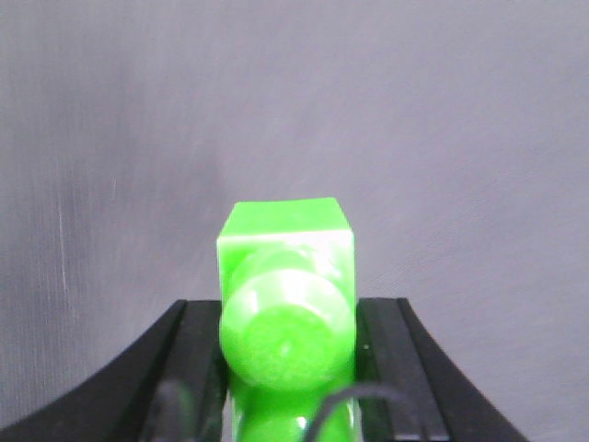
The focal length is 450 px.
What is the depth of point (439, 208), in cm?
31.8
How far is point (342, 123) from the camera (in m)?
0.326
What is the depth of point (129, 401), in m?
0.070
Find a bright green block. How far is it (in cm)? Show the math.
Position in the image: (287, 329)
Edges: (220, 322), (355, 318)
Size in the image = sqrt((355 - 220)^2 + (322 - 318)^2) = 135 px
Actual size: about 2.7 cm
Depth = focal length * actual size / size in the image = 450 * 2.7 / 135 = 9.0 cm
